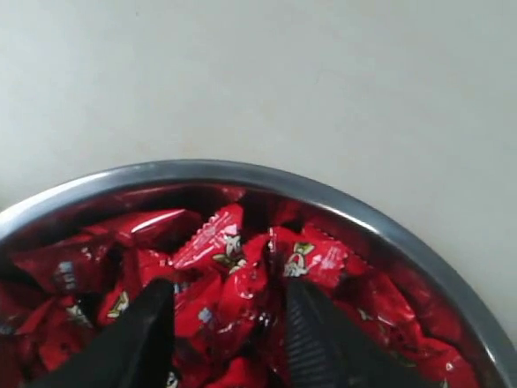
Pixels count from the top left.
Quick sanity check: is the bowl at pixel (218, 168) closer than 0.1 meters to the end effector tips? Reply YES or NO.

YES

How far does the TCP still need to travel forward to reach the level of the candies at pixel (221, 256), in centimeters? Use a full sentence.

The forward offset of the candies at pixel (221, 256) from the gripper's fingertips along the gripper's pointing direction is 3.3 centimeters.

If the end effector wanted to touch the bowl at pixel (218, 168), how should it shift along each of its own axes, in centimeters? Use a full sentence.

In the end effector's own frame, reaching the bowl at pixel (218, 168) takes a move of 0.4 centimeters left, 2.9 centimeters up and 3.7 centimeters forward.

